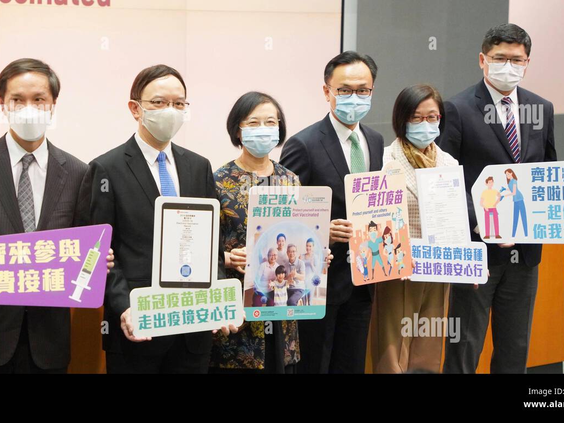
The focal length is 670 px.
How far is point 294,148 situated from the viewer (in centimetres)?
314

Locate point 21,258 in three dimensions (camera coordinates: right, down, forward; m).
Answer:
(-0.95, 0.17, 2.41)

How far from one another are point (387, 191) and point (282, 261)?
63 cm

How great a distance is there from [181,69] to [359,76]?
336 centimetres

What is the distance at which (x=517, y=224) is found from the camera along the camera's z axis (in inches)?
132

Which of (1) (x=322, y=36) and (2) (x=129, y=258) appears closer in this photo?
(2) (x=129, y=258)

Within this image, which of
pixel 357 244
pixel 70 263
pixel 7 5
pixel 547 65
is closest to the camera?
pixel 70 263

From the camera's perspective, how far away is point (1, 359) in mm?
2430

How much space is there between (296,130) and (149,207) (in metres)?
4.23

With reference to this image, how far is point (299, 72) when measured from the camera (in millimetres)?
6473

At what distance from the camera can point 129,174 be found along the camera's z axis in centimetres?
259

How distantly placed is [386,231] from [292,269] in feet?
1.76

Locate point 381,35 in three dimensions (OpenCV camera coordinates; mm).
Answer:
(986, -1743, 6625)

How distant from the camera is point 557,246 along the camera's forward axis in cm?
476

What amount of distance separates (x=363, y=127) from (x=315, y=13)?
347cm

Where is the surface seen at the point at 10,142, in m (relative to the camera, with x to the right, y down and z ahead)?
(-1.05, -0.27, 2.56)

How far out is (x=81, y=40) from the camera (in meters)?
5.91

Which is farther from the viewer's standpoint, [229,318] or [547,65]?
[547,65]

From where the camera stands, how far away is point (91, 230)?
2.44 meters

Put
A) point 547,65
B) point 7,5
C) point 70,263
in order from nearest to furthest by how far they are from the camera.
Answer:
1. point 70,263
2. point 7,5
3. point 547,65

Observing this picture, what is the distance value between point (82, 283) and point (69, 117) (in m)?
3.91

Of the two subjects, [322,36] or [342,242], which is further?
[322,36]

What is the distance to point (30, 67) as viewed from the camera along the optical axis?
2554 mm
